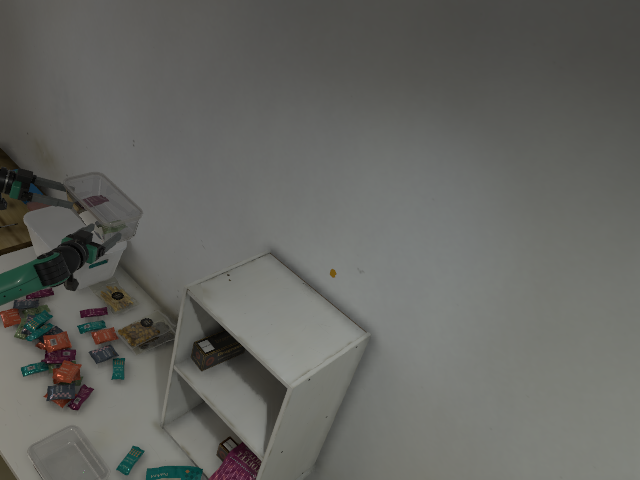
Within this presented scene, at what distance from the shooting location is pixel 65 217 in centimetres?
226.7

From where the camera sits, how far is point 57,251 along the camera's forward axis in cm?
130.8

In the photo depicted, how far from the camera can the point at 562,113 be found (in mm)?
1069

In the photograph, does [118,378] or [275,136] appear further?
[118,378]

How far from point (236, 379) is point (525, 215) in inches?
37.02

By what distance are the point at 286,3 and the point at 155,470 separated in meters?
1.325

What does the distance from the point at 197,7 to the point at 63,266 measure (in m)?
0.808

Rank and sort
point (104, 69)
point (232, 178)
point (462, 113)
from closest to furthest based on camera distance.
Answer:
point (462, 113)
point (232, 178)
point (104, 69)

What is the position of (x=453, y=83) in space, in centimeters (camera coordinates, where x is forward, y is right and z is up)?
(119.2, 26.8, 31.5)

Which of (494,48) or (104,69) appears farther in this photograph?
(104,69)

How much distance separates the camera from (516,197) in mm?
1174

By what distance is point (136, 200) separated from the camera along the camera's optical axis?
2.143 meters

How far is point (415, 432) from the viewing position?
1549 millimetres

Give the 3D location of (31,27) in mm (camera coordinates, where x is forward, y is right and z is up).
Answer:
(2286, -1112, 819)

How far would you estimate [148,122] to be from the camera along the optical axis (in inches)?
76.68

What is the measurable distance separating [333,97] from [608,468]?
998mm

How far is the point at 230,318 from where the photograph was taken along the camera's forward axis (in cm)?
146.6

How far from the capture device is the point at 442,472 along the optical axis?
152.6 centimetres

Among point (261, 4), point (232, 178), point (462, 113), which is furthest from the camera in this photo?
point (232, 178)

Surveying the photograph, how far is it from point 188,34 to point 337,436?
124.9 cm

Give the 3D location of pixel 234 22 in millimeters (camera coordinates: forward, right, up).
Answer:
(1551, -224, 569)

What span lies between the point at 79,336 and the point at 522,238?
5.040ft

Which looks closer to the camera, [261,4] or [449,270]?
[449,270]
